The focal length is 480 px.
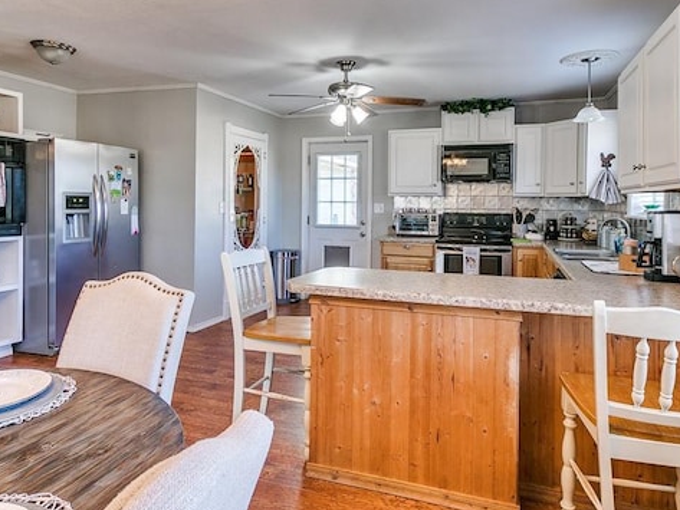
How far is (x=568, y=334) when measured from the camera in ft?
6.77

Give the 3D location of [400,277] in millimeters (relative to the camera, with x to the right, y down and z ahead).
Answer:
(282, 102, 2280)

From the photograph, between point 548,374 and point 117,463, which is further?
point 548,374

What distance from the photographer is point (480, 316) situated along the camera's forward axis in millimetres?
1954

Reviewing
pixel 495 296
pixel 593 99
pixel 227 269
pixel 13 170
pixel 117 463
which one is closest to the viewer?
pixel 117 463

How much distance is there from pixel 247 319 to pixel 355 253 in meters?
1.65

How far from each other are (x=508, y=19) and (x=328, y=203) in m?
3.61

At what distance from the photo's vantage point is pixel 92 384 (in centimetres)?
135

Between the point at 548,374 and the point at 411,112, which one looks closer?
the point at 548,374

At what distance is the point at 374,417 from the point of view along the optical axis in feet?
7.05

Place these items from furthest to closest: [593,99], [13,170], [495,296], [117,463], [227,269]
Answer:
1. [593,99]
2. [13,170]
3. [227,269]
4. [495,296]
5. [117,463]

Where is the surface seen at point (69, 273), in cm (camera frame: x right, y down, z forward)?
(-225, 15, 395)

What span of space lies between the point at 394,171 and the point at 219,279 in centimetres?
232

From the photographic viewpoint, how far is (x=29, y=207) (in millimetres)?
3881

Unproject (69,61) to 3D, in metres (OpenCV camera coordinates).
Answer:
(-2.21, -1.59, 3.75)

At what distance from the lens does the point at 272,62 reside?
3779 mm

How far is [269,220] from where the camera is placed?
6.04 meters

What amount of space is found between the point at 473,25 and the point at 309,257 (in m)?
3.87

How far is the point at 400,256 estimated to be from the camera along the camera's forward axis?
17.3ft

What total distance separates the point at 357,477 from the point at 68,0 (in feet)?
9.65

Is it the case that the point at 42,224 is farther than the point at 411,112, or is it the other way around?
the point at 411,112

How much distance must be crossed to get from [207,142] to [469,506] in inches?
153

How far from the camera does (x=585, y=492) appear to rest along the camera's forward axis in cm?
190
